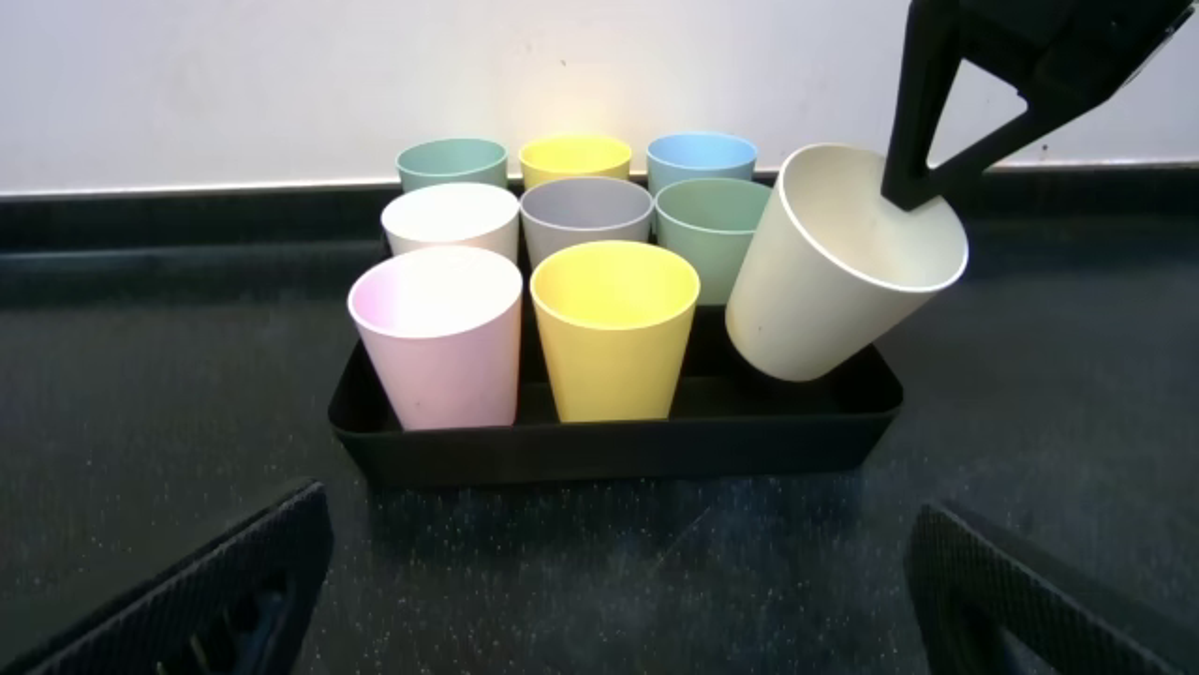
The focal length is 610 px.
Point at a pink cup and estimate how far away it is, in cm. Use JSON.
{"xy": [437, 338], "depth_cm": 23.7}
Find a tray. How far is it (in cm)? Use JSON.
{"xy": [619, 441], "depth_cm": 26.8}
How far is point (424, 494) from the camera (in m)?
0.287
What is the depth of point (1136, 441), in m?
0.308
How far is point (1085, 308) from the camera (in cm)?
41.0
